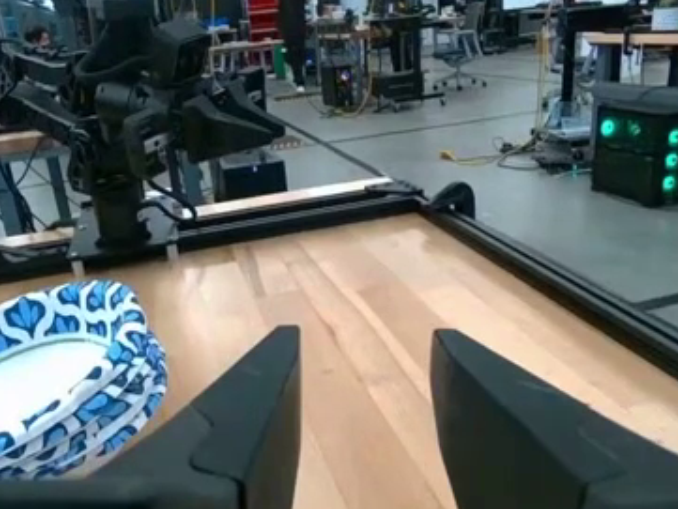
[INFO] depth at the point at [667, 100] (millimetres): 3190
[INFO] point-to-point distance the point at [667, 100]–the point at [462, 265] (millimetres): 3108
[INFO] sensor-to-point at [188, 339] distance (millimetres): 521
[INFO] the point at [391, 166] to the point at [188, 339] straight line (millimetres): 3420
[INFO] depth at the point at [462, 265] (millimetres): 625
